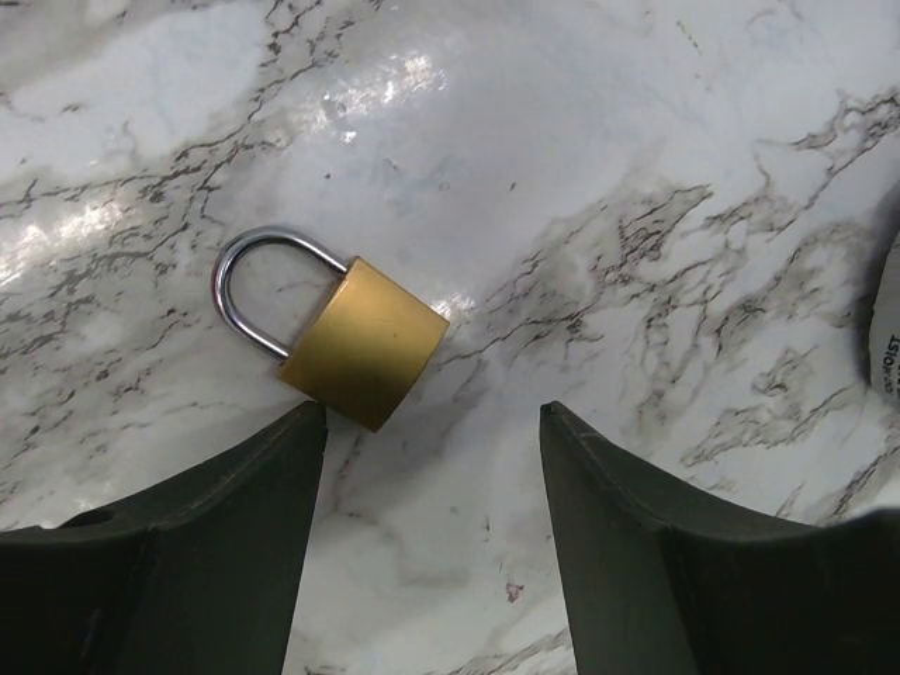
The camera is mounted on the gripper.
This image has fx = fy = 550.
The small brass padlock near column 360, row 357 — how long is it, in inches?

About 2 inches.

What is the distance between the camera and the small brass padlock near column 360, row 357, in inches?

About 6 inches.

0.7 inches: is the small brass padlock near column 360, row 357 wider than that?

Yes.

